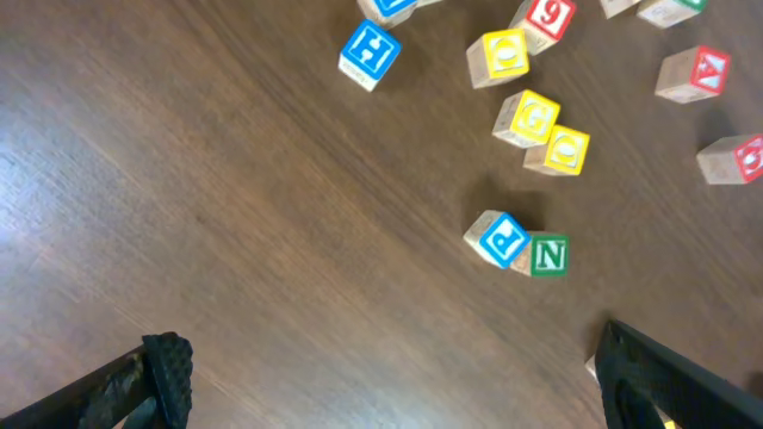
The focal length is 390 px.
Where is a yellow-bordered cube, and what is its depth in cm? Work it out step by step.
Pixel: (557, 159)
Edge pixels: (549, 173), (565, 127)
Apparent size = √((565 - 549)² + (173 - 127)²) = 49 px
Real size ≈ 3.5 cm
Depth = focal length × real size / apparent size = 390 × 3.5 / 49 = 27.9 cm
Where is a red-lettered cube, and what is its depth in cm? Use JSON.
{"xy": [546, 29], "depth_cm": 27.2}
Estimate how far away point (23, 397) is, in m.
0.260
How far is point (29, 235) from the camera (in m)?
0.254
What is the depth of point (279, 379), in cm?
28.7
